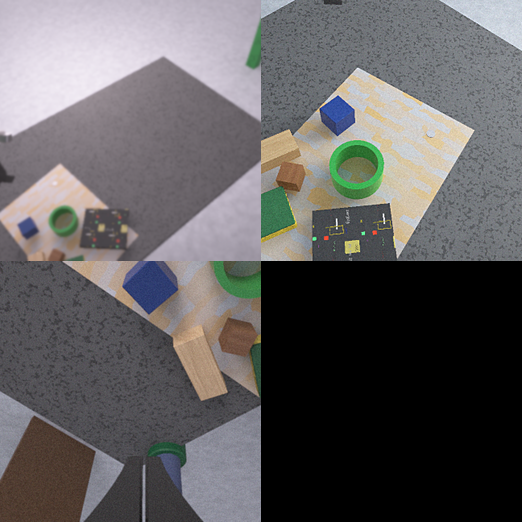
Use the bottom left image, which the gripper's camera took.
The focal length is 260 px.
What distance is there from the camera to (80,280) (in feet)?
1.209

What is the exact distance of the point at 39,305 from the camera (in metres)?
0.400

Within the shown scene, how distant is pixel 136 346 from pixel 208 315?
12.1cm

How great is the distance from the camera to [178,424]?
54.6cm

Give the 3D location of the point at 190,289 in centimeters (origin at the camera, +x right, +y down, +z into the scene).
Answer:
(8.2, -14.2, 36.0)

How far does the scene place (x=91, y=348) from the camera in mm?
441

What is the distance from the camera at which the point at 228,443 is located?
6.519 feet

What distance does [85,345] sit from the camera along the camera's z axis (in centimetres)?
43.8

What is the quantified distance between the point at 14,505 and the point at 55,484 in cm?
29.4

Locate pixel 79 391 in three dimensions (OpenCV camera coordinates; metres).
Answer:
(-0.097, -0.001, 0.508)

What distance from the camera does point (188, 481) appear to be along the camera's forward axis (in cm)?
238.6

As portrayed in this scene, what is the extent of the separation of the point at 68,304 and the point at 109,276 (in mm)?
76

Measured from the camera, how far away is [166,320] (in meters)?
0.394

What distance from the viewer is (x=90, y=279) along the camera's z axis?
366 mm

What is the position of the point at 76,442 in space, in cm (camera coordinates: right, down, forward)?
(-42.4, 40.0, 210.2)
